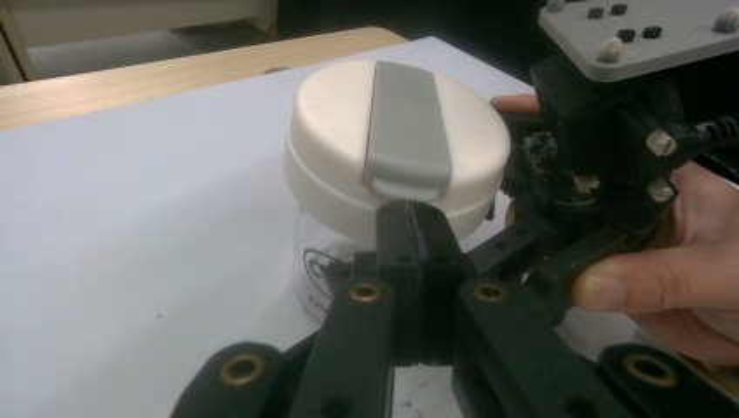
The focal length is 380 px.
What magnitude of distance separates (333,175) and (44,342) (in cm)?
16.2

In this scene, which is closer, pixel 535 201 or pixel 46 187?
pixel 535 201

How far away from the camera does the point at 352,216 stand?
0.102 meters

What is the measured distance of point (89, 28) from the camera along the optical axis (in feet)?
4.025

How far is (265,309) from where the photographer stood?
0.202 meters

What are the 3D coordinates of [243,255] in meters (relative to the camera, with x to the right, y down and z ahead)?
(-0.075, 0.027, 0.223)

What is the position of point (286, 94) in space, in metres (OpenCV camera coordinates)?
(-0.079, -0.109, 0.359)

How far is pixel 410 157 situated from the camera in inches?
3.72

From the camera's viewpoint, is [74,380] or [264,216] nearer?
[74,380]

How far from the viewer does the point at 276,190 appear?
0.266 metres

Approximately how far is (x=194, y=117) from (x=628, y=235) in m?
0.304

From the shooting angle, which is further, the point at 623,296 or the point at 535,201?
the point at 535,201

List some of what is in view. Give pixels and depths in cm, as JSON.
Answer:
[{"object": "white lid", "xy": [349, 131], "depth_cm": 12.2}]

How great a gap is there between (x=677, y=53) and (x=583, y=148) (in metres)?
0.032

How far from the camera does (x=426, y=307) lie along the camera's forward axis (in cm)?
8.1

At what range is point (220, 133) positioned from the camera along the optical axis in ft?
0.979

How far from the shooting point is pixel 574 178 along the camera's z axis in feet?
0.424

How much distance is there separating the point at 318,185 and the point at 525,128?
0.332ft
